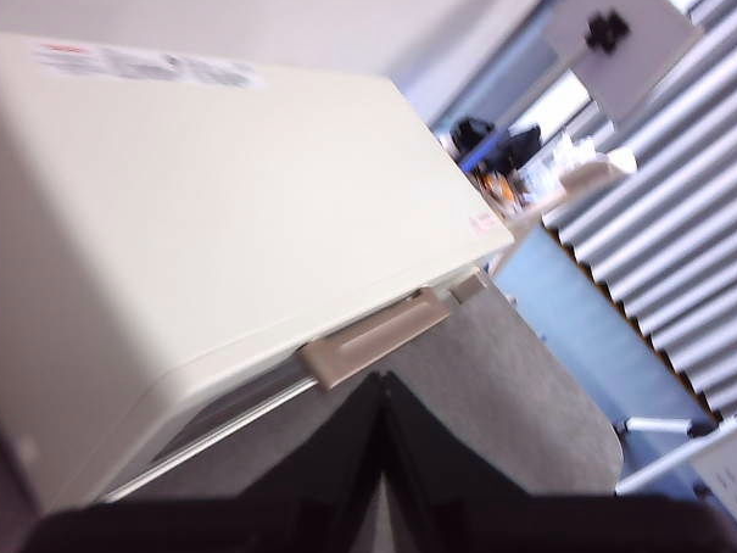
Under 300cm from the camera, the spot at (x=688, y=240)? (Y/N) Y
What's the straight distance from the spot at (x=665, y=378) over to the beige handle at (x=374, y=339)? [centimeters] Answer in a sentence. Between the spot at (x=665, y=378) and the beige handle at (x=374, y=339), the distance is 256.4cm.
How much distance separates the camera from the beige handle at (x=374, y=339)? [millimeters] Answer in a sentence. The estimated depth of the beige handle at (x=374, y=339) from the camera is 326mm.
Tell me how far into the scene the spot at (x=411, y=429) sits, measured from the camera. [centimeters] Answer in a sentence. The spot at (x=411, y=429) appears at a camera distance of 9.9cm.
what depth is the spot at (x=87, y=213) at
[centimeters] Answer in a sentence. The spot at (x=87, y=213) has a depth from the camera of 24.7cm.
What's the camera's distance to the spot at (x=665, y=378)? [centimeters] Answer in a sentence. The depth of the spot at (x=665, y=378) is 247.4cm.
